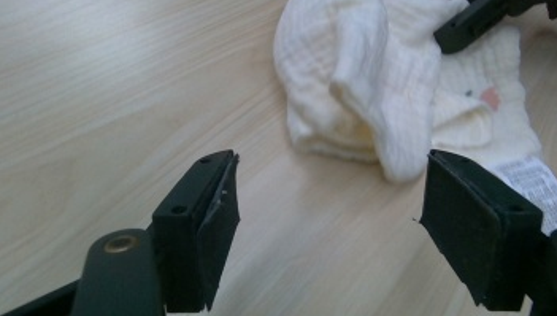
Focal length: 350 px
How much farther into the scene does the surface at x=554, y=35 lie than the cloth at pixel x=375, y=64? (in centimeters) 8.9 cm
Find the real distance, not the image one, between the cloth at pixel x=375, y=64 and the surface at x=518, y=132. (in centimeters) 10.6 cm
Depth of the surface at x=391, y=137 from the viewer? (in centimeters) 17.9 cm
